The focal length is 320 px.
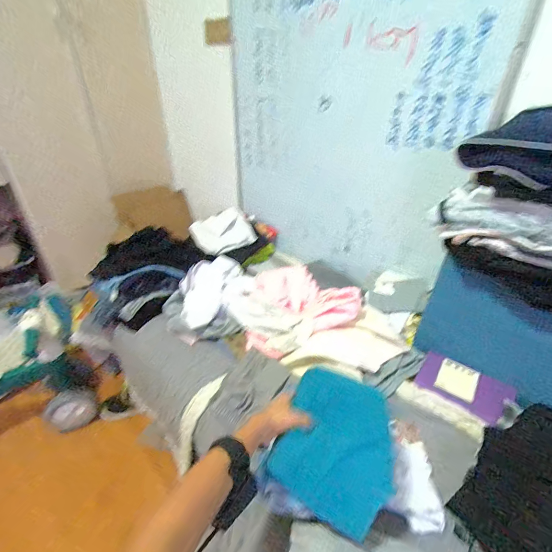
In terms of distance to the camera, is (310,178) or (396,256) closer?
(396,256)

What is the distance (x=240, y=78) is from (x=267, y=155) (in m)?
0.277

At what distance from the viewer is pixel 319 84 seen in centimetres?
99.7

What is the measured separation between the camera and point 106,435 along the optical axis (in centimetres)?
111.2

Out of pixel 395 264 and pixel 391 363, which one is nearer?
pixel 391 363

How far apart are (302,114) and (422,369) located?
2.914 feet

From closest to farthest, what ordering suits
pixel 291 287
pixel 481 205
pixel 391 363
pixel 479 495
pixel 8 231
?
pixel 479 495 → pixel 481 205 → pixel 391 363 → pixel 291 287 → pixel 8 231

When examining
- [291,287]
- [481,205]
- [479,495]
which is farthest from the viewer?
[291,287]

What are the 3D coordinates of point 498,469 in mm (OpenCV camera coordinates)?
(398, 347, 573)

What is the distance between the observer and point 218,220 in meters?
1.268

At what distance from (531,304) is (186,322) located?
815 millimetres

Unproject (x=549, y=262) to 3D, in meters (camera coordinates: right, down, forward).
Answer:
(0.504, -0.024, 0.590)

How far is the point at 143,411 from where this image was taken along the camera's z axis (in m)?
1.106

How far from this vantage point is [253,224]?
51.98 inches

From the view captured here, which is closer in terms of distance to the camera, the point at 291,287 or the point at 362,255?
the point at 291,287

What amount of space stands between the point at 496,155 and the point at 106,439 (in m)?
1.377

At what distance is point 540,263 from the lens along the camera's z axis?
23.63 inches

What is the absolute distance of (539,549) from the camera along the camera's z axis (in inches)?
18.63

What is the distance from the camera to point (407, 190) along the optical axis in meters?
0.929

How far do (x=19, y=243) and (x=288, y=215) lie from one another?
1550 millimetres

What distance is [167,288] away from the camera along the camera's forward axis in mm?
1027

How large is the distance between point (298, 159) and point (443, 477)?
1.050 meters

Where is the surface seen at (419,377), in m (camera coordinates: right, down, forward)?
(0.331, 0.234, 0.736)
